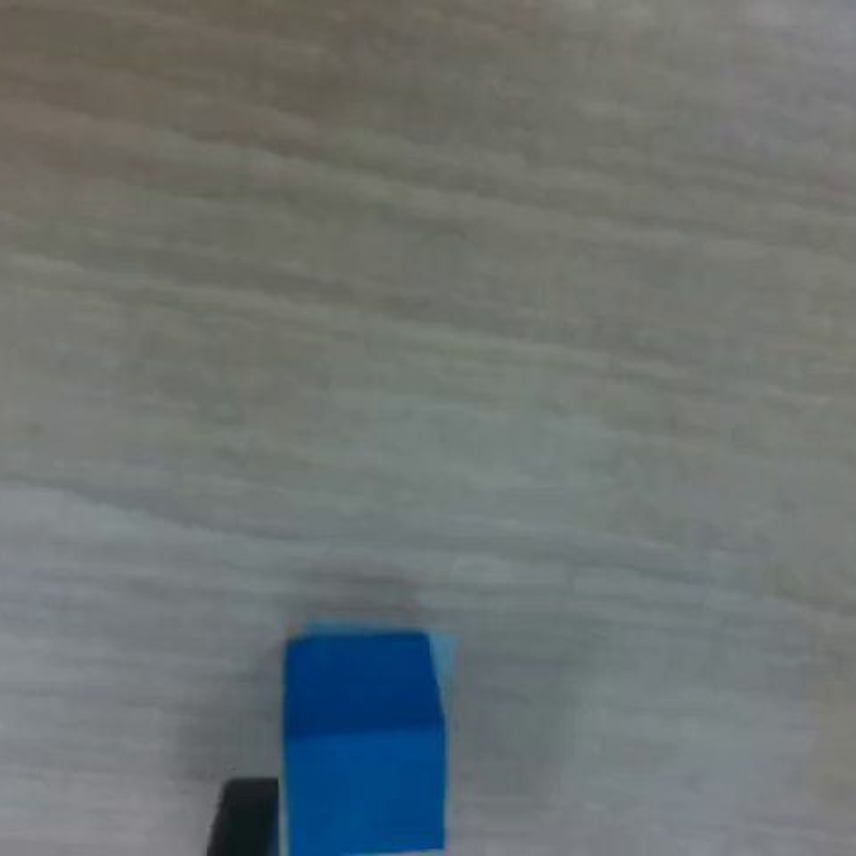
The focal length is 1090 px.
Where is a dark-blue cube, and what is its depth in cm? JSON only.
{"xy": [366, 730], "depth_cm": 16.8}
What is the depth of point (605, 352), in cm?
17.2
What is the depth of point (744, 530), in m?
0.187
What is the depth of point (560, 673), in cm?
19.6
